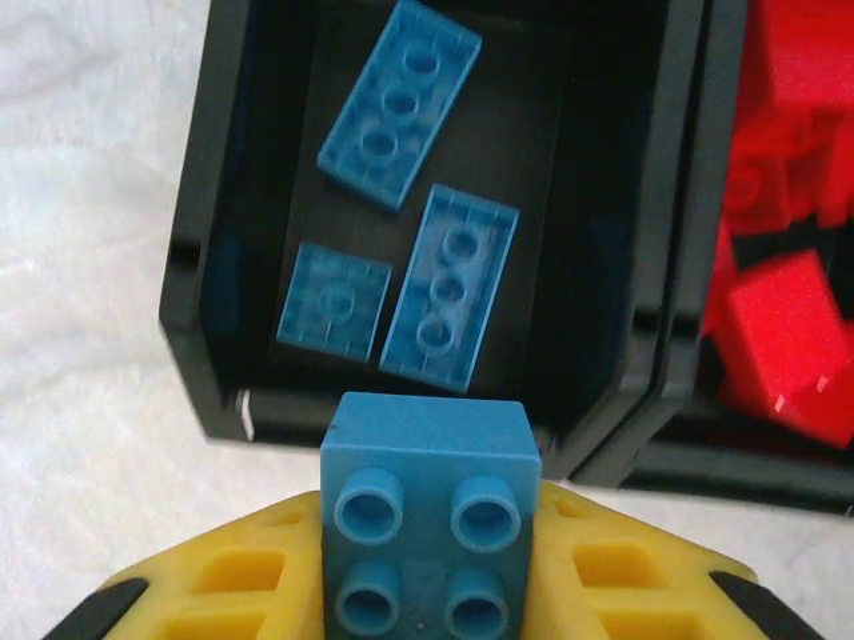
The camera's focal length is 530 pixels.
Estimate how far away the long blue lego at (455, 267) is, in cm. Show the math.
Real span ~ 6.5 cm
Edge pixels: (422, 380), (476, 198)
Apparent span = sqrt((476 - 422)**2 + (380 - 198)**2) = 190 px
Depth = focal length * real span / apparent span = 530 * 6.5 / 190 = 18.1 cm
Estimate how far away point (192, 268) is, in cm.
12.3
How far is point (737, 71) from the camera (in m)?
0.131
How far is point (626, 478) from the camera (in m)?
0.172
